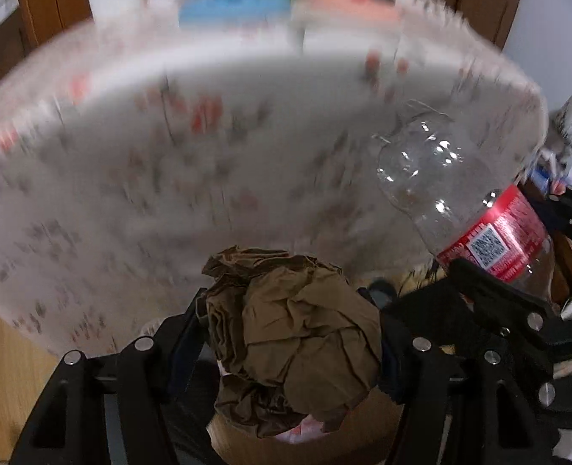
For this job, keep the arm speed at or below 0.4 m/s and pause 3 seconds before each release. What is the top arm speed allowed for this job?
The arm may move at up to 0.4 m/s.
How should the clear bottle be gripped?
Hold it with light, even pressure so that its thin walls don't buckle.
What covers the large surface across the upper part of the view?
It is covered by a pale cloth with a floral-looking pattern.
Check: the white patterned cloth at pixel (135, 166) nearer than 200 millimeters to camera?
Yes.
Checking: how far is the bottle at pixel (491, 235) from my camera right now? Use a full sentence.
The bottle at pixel (491, 235) has a depth from the camera of 83 millimeters.
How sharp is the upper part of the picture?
Soft and blurry
